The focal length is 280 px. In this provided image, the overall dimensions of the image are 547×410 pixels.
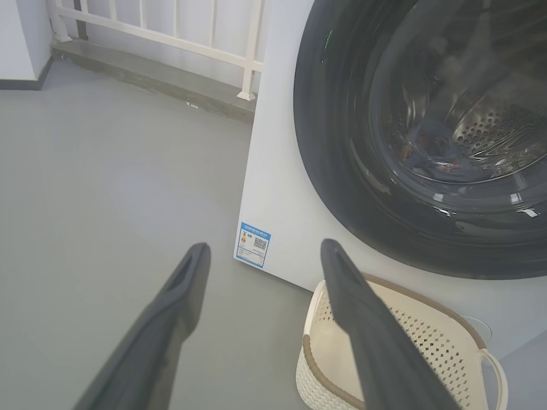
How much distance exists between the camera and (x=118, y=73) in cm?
119.7

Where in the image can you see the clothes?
[433, 157]

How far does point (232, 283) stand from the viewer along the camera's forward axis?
581mm

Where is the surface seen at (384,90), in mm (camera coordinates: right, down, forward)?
(147, -151, 356)

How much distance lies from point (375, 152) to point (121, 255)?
1.755 ft

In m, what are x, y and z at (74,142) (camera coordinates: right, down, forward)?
(-0.633, -0.201, 0.855)

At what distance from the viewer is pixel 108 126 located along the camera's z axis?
96.4cm

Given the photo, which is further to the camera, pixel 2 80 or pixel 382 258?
pixel 2 80

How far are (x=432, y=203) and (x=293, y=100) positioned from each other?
24.4cm

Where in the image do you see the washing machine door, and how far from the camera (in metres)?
(330,143), 0.372 metres

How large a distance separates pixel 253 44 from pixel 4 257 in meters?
0.936

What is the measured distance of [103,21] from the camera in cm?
112.4

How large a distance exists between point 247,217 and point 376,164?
25.8 cm

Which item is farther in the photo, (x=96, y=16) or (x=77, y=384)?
(x=96, y=16)

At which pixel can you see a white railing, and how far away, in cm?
(250, 56), 99.9 cm

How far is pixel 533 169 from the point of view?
34.8 centimetres

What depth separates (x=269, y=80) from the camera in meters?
0.375

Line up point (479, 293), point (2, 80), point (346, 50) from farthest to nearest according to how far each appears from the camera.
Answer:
point (2, 80), point (479, 293), point (346, 50)

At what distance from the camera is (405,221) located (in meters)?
0.391

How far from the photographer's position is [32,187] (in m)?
0.679
